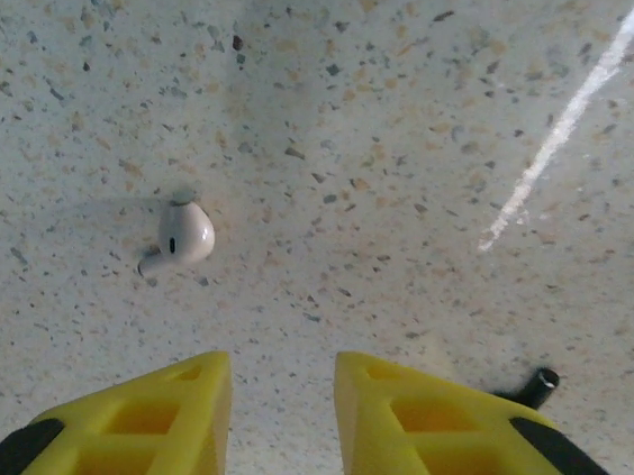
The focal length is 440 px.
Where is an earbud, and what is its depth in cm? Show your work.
Location: (186, 239)
Endpoints: (165, 210), (179, 263)
Apparent size = sqrt((179 - 165)^2 + (263 - 210)^2) = 55 px
True size: about 1.5 cm
Depth = focal length * true size / apparent size = 440 * 1.5 / 55 = 12.0 cm
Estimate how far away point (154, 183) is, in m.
0.115
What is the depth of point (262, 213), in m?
0.116
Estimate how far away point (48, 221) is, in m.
0.130
